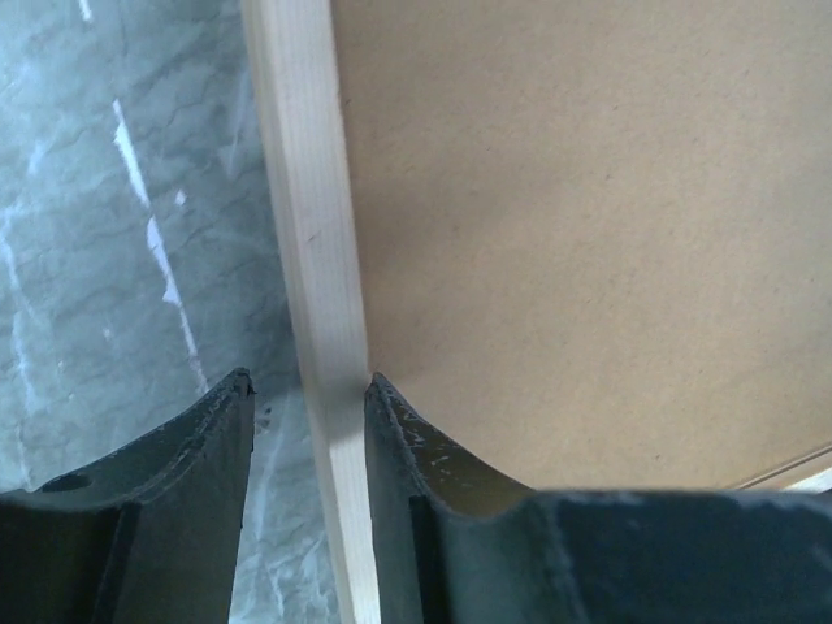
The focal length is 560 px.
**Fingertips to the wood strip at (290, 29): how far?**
About 8.4 cm.

